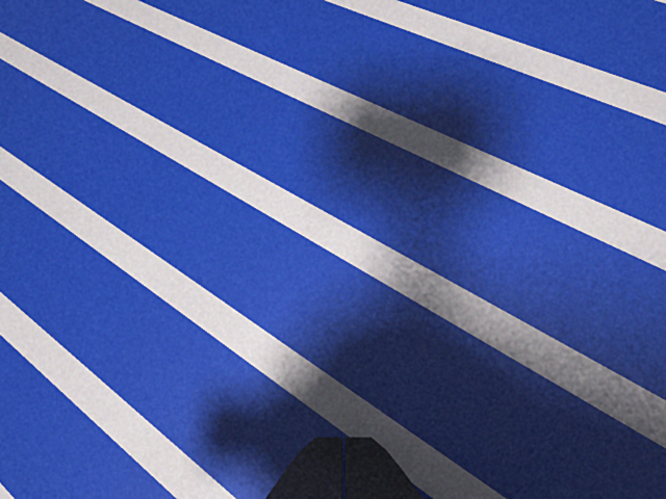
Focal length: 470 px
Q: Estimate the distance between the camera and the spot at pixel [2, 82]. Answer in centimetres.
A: 21.6 centimeters.
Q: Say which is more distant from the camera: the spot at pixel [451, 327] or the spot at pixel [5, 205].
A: The spot at pixel [5, 205].
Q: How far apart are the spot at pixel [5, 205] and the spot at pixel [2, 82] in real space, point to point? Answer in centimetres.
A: 6.6 centimeters.
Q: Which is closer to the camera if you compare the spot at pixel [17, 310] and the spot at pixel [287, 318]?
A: The spot at pixel [287, 318].
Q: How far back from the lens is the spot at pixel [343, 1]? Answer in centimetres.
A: 18.8 centimeters.
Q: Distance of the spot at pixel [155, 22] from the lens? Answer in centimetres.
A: 20.7 centimeters.
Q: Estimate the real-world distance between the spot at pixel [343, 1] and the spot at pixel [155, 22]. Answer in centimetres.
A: 8.5 centimeters.
